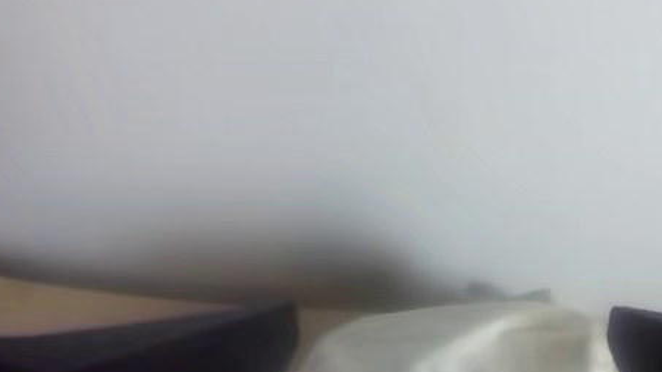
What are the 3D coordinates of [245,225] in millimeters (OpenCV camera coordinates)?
(-104, 47, 603)

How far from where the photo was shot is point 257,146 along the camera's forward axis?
55.4cm

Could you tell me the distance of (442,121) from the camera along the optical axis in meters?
0.538

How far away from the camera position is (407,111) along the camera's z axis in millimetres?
534

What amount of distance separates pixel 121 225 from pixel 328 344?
14.63 inches

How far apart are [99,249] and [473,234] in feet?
1.615

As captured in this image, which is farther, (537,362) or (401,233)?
(401,233)

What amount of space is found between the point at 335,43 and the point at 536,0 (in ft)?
0.699

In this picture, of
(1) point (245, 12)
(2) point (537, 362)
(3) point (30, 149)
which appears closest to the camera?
(2) point (537, 362)

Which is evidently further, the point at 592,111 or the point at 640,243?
the point at 640,243

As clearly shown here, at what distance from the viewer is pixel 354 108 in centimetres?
53.3

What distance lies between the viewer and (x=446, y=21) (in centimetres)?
48.4

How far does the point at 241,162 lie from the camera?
1.850 feet

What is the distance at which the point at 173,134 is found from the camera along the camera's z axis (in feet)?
1.792

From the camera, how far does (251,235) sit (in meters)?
0.610

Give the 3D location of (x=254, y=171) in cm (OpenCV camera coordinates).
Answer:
(-8.7, -1.6, 56.8)

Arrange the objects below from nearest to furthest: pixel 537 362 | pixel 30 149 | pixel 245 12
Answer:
pixel 537 362 < pixel 245 12 < pixel 30 149

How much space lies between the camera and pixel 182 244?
24.32 inches

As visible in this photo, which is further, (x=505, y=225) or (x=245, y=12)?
(x=505, y=225)

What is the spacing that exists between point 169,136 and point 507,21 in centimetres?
38.5

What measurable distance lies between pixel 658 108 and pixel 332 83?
395 millimetres

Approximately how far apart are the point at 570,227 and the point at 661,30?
282 mm

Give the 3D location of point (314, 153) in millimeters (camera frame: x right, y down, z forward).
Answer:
(-18, -35, 558)
